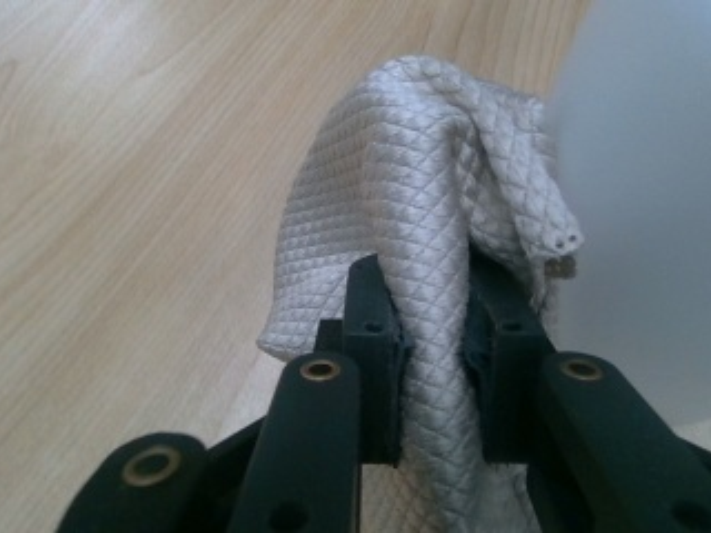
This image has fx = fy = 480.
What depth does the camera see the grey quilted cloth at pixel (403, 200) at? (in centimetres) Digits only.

8.4

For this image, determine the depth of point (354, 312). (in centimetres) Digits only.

8.1

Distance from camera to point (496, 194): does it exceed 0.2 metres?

No.

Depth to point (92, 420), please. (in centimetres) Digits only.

14.7

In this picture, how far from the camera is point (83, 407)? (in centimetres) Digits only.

14.9

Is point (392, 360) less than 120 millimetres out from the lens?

Yes.

